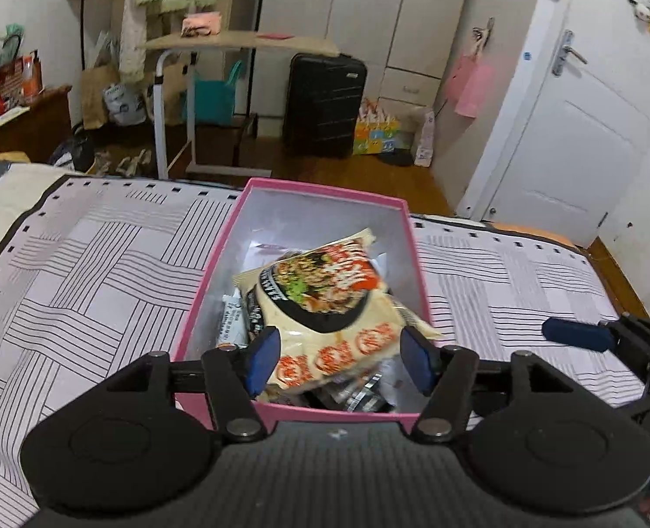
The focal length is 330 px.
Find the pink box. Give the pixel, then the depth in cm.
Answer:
(325,197), 41.8 cm

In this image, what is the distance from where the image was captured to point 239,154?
4.581 ft

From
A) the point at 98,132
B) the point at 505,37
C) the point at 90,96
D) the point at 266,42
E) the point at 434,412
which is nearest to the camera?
the point at 434,412

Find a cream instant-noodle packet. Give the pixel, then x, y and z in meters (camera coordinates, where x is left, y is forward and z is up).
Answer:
(333, 310), at (-0.007, 0.253, -0.036)

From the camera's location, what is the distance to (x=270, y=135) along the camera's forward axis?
1713mm

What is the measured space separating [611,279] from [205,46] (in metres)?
2.13

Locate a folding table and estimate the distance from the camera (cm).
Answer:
[242, 45], 71.5 cm

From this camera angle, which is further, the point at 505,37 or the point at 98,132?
the point at 98,132

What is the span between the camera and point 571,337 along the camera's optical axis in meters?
0.18

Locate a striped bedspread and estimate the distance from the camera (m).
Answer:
(93, 267), 0.378 m

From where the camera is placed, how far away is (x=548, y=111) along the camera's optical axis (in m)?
1.04

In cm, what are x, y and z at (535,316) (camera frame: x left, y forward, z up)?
(-33.5, 43.8, -8.6)

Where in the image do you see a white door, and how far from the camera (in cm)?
[595,132], 104.2 cm

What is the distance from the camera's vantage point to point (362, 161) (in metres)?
1.68

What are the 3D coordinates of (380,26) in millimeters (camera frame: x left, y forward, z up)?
(-272, 1329, 1213)

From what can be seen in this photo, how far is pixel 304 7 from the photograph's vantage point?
1.22m

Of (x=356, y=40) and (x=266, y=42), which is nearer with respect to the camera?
(x=266, y=42)

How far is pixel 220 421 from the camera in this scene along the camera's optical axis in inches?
2.52

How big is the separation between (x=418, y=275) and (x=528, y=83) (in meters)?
1.22

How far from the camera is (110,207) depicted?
47.6 centimetres

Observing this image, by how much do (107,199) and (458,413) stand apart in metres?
0.62

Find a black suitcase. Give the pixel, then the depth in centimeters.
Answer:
[327, 106], 143.2 centimeters

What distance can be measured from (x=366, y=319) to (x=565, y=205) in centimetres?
168.4
